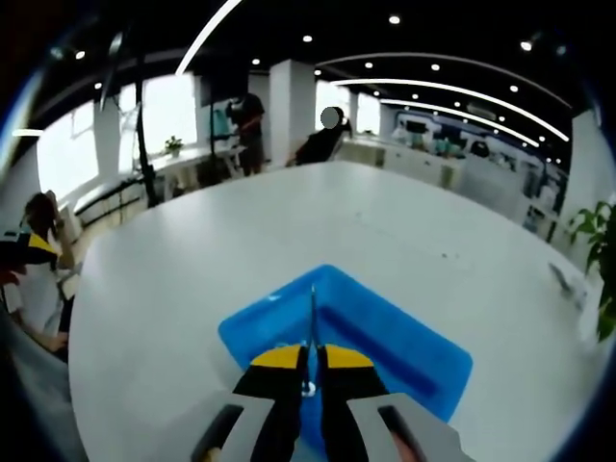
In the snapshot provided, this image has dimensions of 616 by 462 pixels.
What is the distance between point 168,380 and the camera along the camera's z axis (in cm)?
12.7

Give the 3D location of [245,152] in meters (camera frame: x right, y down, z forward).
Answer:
(-0.779, -1.100, 2.161)

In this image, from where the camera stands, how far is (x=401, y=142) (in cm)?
412.0

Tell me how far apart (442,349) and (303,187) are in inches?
21.91

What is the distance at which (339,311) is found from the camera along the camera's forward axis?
7.81 inches

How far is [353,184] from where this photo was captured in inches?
25.53

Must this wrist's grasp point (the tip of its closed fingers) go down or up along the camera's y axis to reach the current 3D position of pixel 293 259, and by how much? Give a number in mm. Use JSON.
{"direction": "up", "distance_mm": 40}

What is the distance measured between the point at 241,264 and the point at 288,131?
3545mm

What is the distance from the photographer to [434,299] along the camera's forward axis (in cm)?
22.9

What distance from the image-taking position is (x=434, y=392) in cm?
12.1

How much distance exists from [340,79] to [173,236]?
5.254 meters

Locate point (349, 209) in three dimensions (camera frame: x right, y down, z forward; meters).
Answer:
(0.089, -0.082, 0.462)

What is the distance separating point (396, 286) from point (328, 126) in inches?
65.27

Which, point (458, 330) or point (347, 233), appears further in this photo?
point (347, 233)

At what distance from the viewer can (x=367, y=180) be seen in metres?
0.707

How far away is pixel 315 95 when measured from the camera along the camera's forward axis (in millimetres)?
3132

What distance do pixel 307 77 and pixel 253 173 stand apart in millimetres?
2250

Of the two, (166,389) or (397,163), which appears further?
(397,163)

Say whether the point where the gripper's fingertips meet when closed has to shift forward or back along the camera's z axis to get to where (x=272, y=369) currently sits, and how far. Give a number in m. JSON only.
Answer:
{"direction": "back", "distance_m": 0.052}

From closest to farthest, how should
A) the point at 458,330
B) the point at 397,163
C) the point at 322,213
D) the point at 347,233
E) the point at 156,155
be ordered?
the point at 458,330, the point at 347,233, the point at 322,213, the point at 397,163, the point at 156,155

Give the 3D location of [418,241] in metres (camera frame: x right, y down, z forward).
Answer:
(0.205, -0.007, 0.353)

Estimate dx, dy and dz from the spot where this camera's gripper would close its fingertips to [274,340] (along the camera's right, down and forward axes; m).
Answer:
(-0.039, 0.030, 0.053)

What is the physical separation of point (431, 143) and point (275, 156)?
3.637 metres

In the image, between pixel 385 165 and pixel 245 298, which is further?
pixel 385 165

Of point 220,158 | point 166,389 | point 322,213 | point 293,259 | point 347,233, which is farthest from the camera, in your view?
point 220,158

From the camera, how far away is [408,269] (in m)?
0.283

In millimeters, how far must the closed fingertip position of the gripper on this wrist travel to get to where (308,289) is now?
73
